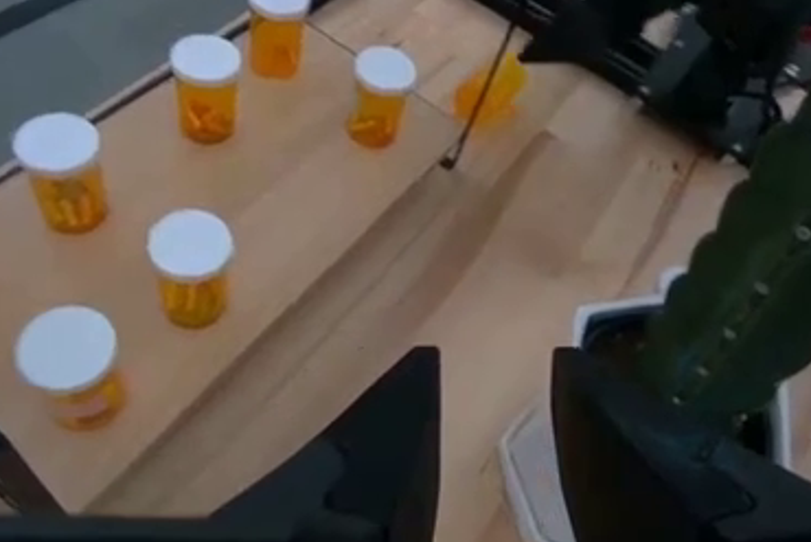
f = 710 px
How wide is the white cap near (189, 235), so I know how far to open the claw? From the image, the width of the white cap near (189, 235) is estimated at 42 mm.
